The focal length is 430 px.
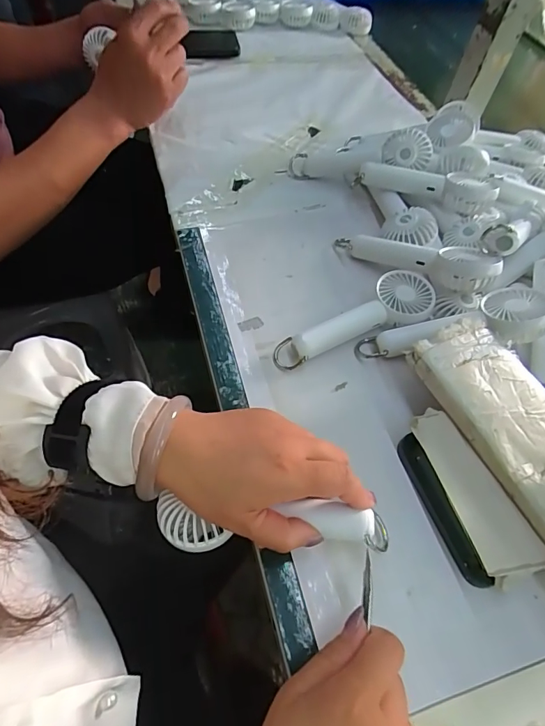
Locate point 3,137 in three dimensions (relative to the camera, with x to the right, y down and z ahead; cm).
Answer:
(-39.4, -33.1, 63.5)

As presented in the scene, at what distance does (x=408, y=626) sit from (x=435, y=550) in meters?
0.06

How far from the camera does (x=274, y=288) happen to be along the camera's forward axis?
437 millimetres

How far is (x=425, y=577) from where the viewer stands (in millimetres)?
302

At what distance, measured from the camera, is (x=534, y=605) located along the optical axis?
11.83 inches

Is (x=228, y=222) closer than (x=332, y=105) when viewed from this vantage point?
Yes

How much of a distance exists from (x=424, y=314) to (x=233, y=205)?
0.25 meters

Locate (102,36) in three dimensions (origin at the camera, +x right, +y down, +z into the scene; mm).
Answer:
(-219, -421, 558)

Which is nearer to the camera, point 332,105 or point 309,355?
point 309,355

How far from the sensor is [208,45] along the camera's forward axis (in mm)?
713

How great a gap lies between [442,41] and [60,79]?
0.75 meters

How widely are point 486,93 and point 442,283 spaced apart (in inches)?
13.34

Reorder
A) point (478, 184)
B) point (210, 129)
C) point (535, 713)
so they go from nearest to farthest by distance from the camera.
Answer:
point (535, 713) < point (478, 184) < point (210, 129)

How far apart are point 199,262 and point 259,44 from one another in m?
0.57

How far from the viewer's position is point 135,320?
1322 millimetres

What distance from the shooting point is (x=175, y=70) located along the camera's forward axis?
509mm

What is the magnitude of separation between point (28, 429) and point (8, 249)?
1.037 ft

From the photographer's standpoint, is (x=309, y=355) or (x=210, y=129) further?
(x=210, y=129)

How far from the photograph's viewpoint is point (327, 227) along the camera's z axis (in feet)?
1.65

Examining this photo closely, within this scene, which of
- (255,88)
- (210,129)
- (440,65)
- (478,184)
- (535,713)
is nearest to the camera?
(535,713)

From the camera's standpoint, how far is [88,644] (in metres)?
0.24

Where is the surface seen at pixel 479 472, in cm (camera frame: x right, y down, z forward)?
(15.2, 8.0, 31.6)

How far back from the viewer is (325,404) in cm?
37.4
